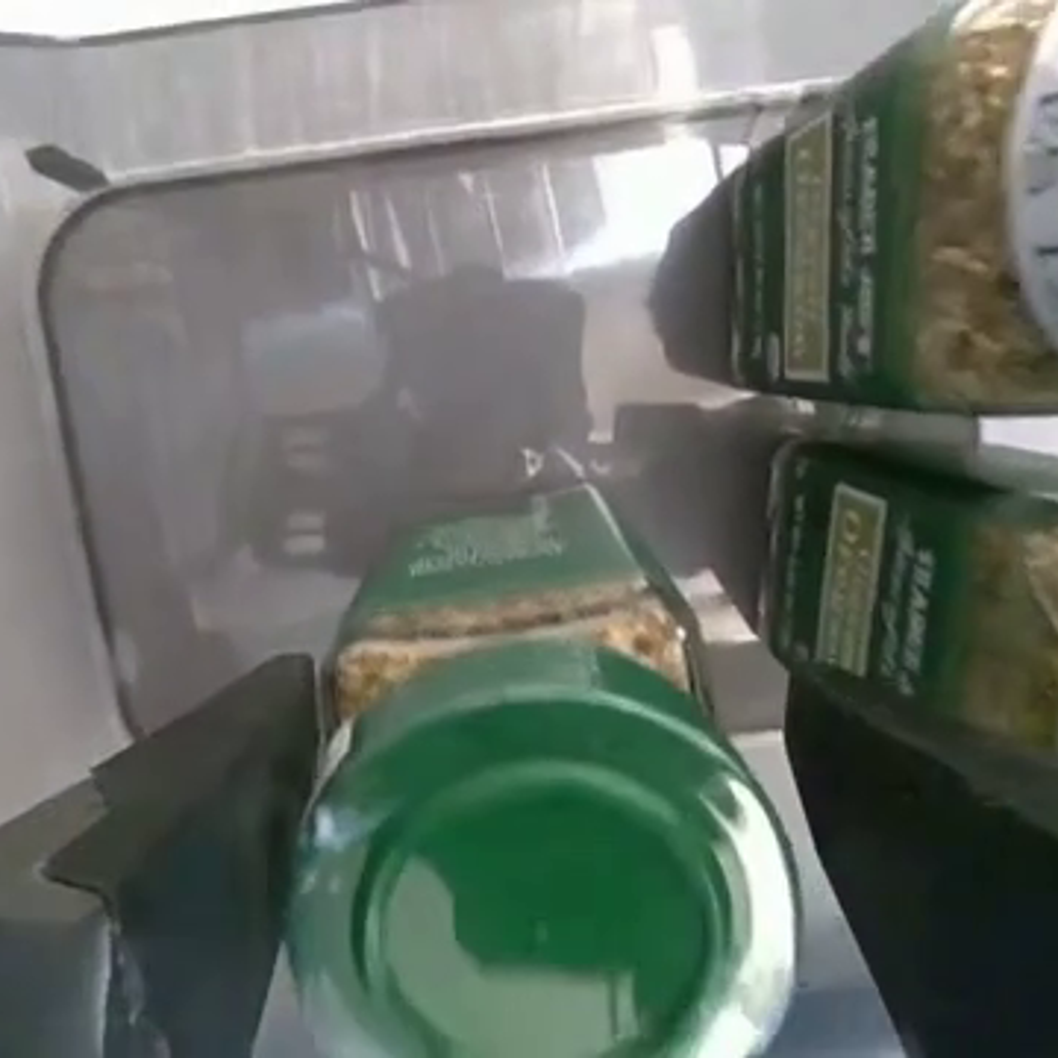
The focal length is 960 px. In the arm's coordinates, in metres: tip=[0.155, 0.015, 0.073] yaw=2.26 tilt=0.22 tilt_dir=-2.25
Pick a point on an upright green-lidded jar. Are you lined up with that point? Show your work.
Upright green-lidded jar: at (542, 880)
Where the gripper would land: (561, 694)
Error right in the picture ≈ -0.003 m
Error up in the picture ≈ -0.004 m
Picture right, in the arm's axes = (cos(yaw), sin(yaw)) = (cos(2.26), sin(2.26)) = (-0.636, 0.772)
Picture up, in the arm's axes = (-sin(yaw), cos(yaw)) = (-0.772, -0.636)
Move = error right × picture right + error up × picture up = -0.003 × (-0.636, 0.772) + (-0.004) × (-0.772, -0.636) = (0.005, 0.000) m
Target = tip + move = (0.155, 0.015) + (0.005, 0.000) = (0.160, 0.015) m
Distance to move = √(0.005² + 0.000²) = 0.005 m
Lined up (within 0.02 m)? 0.005 < 0.02, so yes
